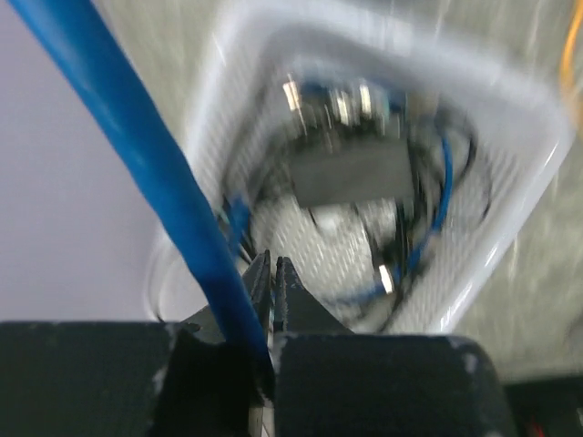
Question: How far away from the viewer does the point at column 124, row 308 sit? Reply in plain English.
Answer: Relative to the camera, the point at column 124, row 308 sits at a depth of 37.0 centimetres.

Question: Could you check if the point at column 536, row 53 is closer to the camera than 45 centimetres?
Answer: yes

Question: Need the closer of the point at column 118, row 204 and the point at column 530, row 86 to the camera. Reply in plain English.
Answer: Looking at the point at column 118, row 204 and the point at column 530, row 86, what sits nearer the lens is the point at column 530, row 86.

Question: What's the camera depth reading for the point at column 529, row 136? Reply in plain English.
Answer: The picture puts the point at column 529, row 136 at a depth of 24.5 centimetres.

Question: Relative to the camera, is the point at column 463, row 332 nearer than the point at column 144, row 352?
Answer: no

